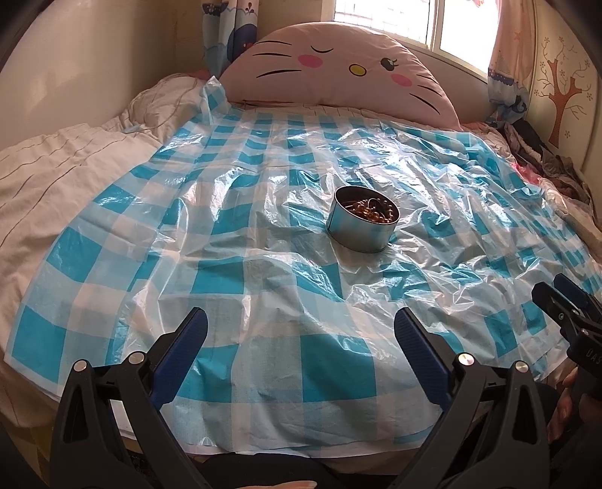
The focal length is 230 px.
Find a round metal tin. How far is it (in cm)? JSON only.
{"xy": [362, 220], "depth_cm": 27.8}
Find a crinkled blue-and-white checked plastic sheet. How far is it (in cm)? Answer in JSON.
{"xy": [233, 210], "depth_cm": 33.4}
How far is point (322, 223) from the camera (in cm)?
33.2
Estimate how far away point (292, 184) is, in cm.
38.4
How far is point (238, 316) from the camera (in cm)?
20.1
